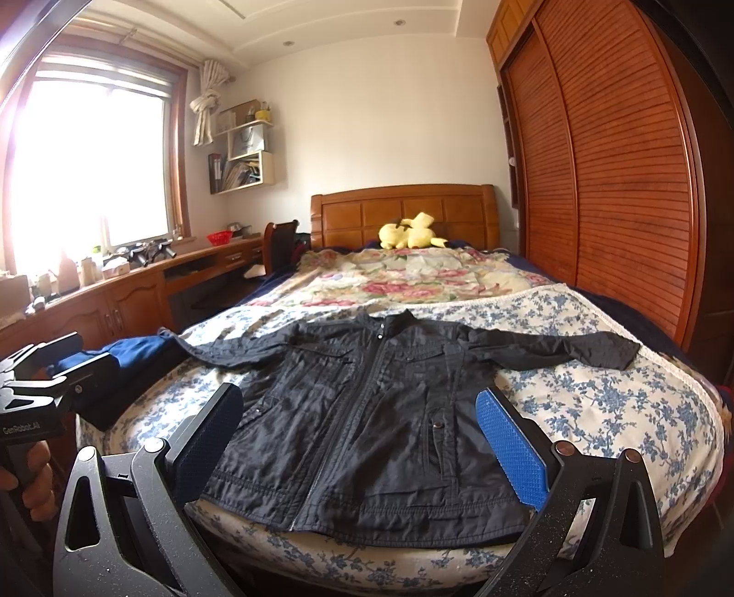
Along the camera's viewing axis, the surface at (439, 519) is 24 centimetres out.
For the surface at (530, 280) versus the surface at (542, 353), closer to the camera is the surface at (542, 353).
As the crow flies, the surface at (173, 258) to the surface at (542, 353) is 172 centimetres.
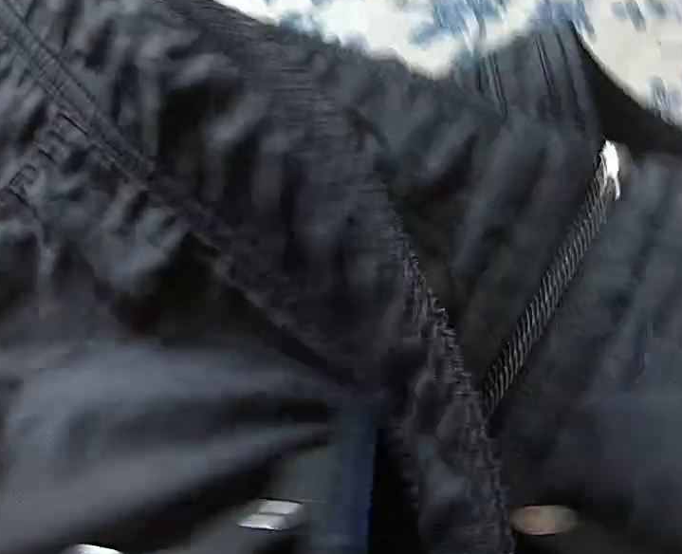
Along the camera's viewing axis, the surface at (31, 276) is 14 centimetres out.
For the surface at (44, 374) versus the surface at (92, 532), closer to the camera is the surface at (92, 532).
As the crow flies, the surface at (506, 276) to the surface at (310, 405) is 5 centimetres.
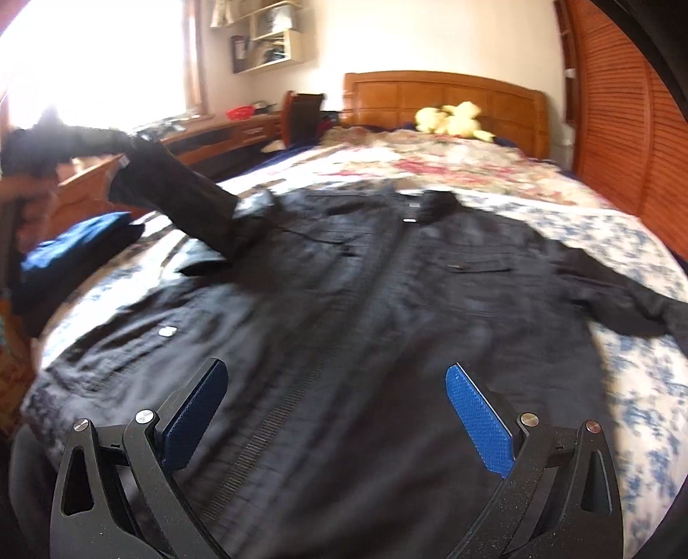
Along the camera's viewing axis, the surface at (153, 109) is 117 centimetres out.
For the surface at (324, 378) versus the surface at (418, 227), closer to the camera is the surface at (324, 378).
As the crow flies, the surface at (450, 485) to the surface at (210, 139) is 165 centimetres.
